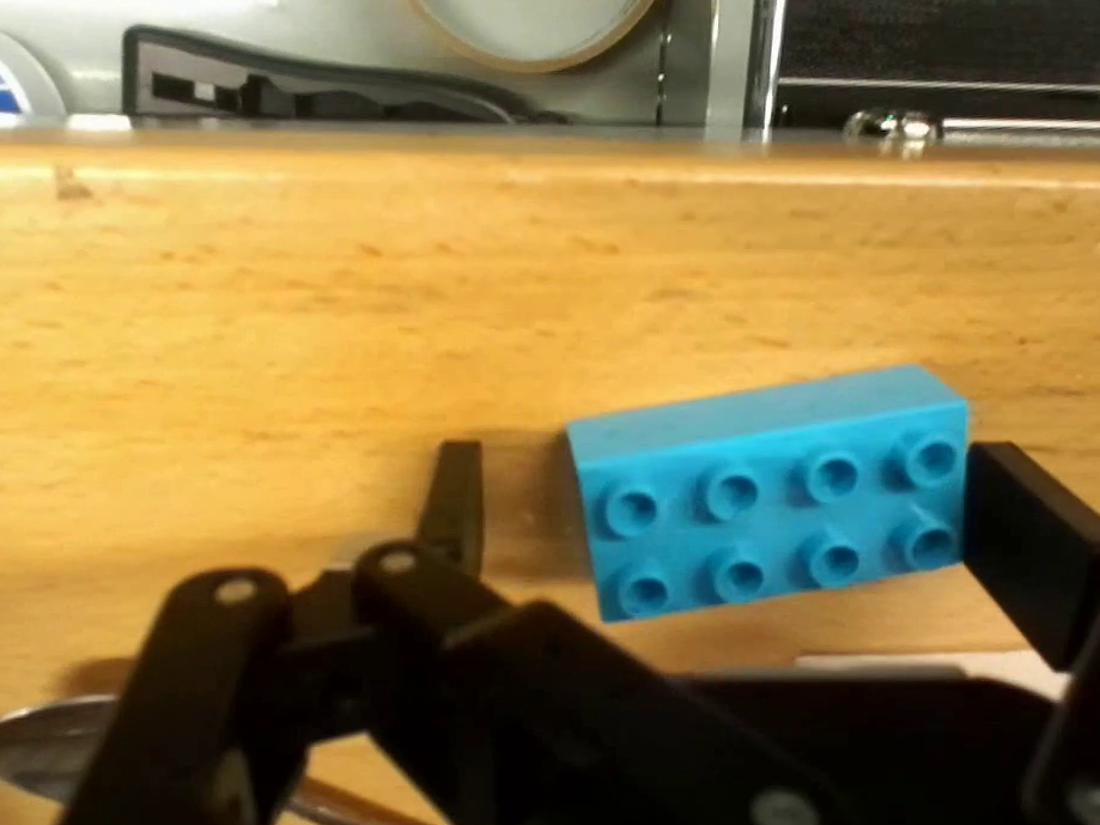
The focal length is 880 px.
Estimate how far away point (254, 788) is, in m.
0.077
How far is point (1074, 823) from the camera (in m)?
0.069
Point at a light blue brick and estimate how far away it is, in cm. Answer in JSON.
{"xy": [771, 492], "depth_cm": 15.3}
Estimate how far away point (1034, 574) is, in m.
0.132
